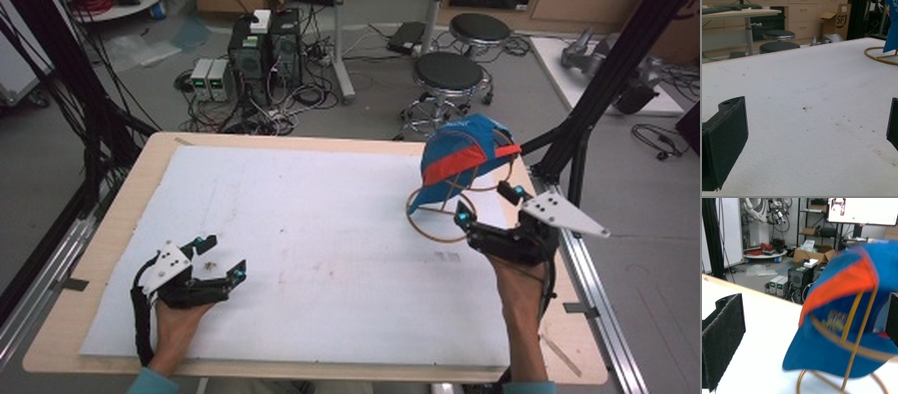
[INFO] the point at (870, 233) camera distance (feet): 8.8
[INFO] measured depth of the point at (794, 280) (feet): 5.8
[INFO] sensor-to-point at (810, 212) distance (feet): 10.5
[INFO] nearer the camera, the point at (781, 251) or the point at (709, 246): point at (709, 246)
